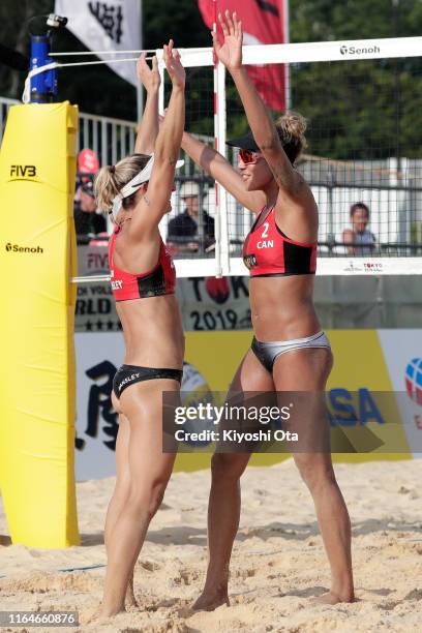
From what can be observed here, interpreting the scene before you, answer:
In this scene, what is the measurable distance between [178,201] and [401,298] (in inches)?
188

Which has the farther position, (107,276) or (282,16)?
(282,16)

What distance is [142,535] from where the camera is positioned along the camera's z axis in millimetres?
7569

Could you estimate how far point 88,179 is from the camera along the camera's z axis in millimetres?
18623

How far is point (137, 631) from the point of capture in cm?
720

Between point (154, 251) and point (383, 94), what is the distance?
45358 mm

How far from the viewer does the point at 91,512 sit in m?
12.7

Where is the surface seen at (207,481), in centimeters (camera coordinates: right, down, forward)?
(-3, 134, 1468)

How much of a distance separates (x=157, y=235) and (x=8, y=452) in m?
3.60

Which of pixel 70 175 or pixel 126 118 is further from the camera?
pixel 126 118

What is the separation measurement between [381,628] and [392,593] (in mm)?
1445

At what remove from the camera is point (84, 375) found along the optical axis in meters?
15.2

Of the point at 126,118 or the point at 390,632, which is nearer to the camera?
the point at 390,632

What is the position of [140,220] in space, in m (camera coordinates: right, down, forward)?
(-0.30, -0.40, 7.62)

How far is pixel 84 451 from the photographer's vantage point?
15028 mm

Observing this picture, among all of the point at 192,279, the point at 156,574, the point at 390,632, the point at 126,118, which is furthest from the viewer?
the point at 126,118

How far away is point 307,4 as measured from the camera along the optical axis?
71.0 meters

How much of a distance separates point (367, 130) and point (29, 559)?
4493 centimetres

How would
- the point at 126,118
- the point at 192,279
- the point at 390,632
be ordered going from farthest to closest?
the point at 126,118 > the point at 192,279 > the point at 390,632

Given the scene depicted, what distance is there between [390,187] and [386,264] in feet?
28.9

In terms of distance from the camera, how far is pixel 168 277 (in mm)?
7881

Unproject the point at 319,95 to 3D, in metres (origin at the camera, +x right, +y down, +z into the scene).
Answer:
(3.50, -7.14, 58.51)

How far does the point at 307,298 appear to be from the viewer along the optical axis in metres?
8.25
